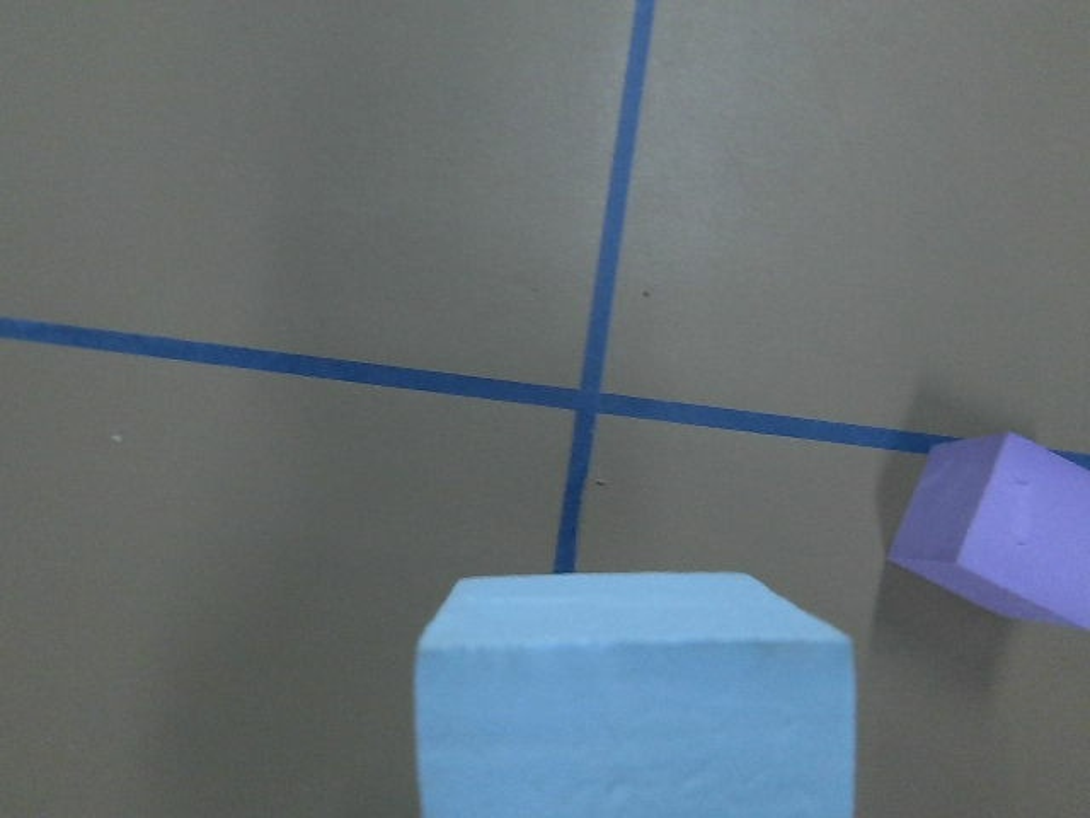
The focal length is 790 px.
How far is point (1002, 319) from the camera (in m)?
0.39
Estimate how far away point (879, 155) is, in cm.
40.2
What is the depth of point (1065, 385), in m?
0.39
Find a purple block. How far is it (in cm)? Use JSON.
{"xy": [997, 518], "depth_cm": 31.4}
